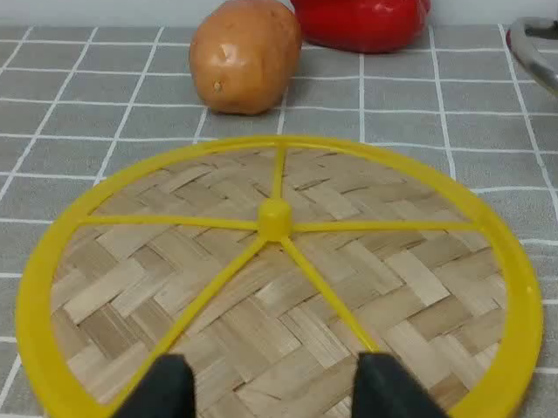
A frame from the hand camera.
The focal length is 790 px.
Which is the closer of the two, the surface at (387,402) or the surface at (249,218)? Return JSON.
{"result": "surface at (387,402)"}

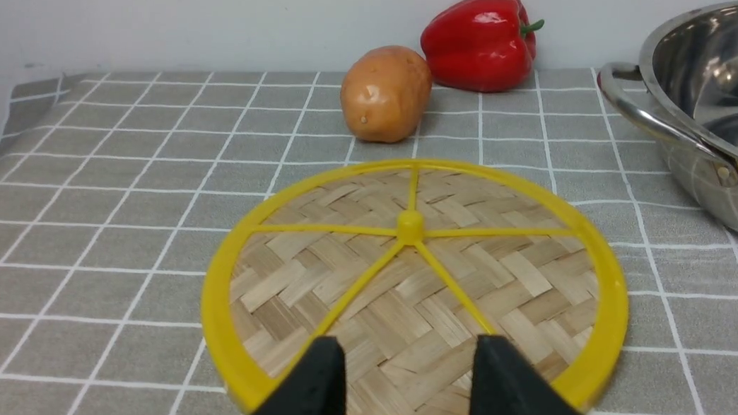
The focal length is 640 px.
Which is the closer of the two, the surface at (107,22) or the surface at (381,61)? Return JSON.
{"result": "surface at (381,61)"}

